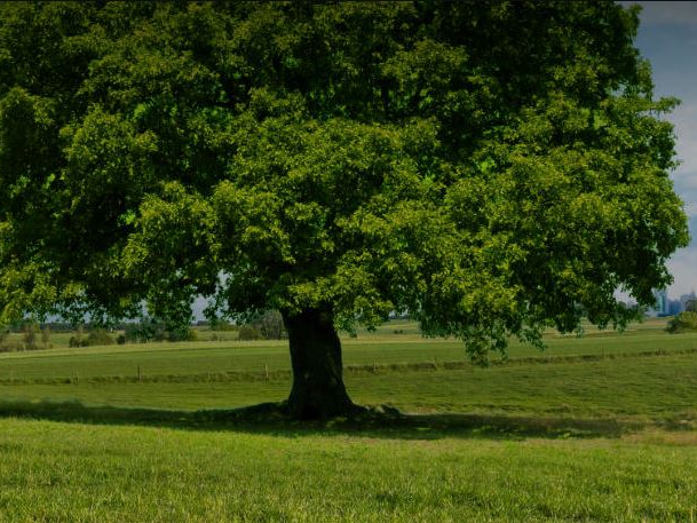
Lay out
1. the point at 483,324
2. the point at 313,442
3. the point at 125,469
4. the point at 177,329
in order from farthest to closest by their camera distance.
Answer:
the point at 177,329, the point at 483,324, the point at 313,442, the point at 125,469

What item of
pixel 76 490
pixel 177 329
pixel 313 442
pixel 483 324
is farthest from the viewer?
pixel 177 329

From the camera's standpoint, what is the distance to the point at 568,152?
938 inches

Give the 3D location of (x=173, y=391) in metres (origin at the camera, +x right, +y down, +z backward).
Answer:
(-13.40, 9.99, -58.31)

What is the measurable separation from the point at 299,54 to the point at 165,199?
21.9 ft

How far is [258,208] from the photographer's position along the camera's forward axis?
21405 millimetres

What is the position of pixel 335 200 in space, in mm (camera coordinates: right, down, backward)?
(-379, -1836, -23006)

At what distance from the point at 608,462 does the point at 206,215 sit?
1338 cm

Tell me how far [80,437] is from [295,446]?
17.8ft

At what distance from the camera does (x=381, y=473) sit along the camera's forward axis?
12.2 metres

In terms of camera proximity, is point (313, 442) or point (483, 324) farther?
point (483, 324)

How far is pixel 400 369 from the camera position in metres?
71.7

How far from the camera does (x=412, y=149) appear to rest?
23963 millimetres

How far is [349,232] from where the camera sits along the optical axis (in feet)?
74.6

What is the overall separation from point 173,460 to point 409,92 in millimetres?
16628

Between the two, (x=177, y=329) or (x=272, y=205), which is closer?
(x=272, y=205)

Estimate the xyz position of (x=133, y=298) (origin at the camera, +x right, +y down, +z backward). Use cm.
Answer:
(-761, 130, -2696)

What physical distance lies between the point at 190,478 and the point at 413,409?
3134 centimetres

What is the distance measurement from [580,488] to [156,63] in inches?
735

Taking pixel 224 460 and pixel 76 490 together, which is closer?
pixel 76 490

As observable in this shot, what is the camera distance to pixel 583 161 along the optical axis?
911 inches

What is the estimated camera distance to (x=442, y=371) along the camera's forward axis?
229 ft

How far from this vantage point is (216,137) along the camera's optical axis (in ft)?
78.5
